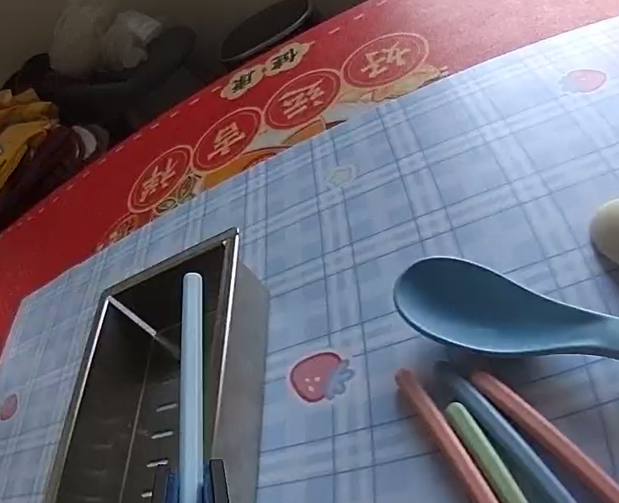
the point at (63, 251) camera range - 452 millimeters
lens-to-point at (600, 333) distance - 145 millimeters
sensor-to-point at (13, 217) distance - 707 millimeters
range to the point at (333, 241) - 264 millimeters
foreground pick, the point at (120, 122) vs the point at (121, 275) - The point at (121, 275)
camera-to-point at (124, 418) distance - 242 millimeters
